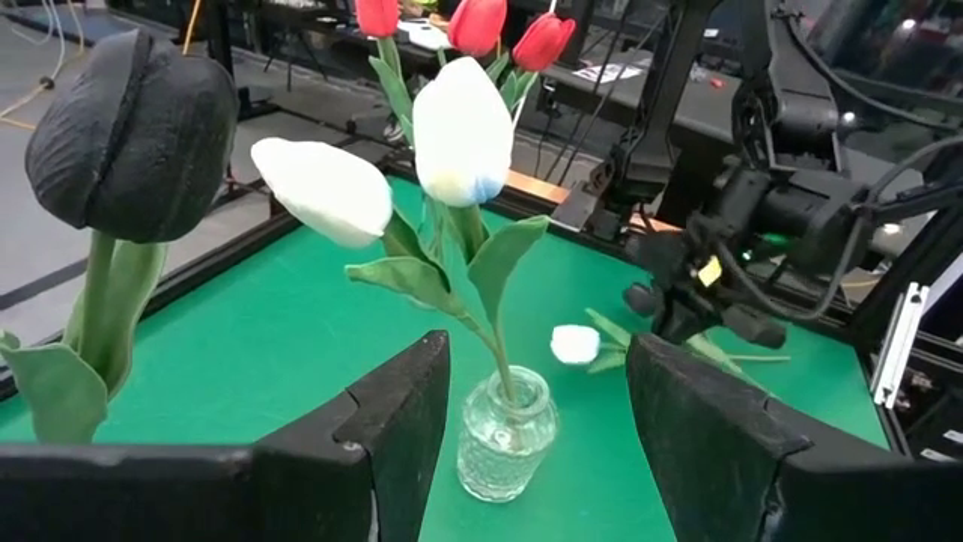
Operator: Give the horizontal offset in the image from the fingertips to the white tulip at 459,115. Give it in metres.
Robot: 0.018 to the left
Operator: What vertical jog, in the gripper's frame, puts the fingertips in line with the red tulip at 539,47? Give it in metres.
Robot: 0.091 up
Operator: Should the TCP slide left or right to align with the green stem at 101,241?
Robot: left
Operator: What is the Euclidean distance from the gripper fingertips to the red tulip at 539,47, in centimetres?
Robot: 30.0
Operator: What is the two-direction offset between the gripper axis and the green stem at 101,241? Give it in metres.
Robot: 0.100 to the left; 0.025 up
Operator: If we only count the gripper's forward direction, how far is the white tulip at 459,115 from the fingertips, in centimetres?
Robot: 6.2
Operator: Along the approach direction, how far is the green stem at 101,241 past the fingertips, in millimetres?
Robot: 11
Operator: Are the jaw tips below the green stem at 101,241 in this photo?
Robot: yes
